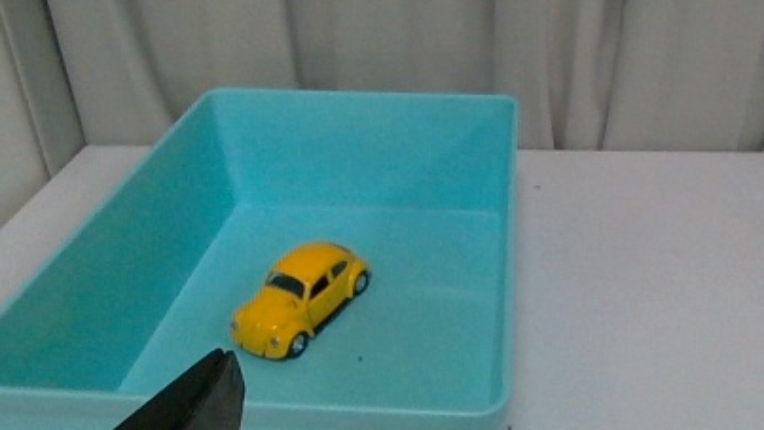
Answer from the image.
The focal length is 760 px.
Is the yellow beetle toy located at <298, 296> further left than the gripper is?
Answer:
yep
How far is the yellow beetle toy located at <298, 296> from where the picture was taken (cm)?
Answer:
about 45.2 cm
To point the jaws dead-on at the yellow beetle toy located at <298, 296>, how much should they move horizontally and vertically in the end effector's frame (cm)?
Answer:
left by 10.9 cm; down by 20.8 cm
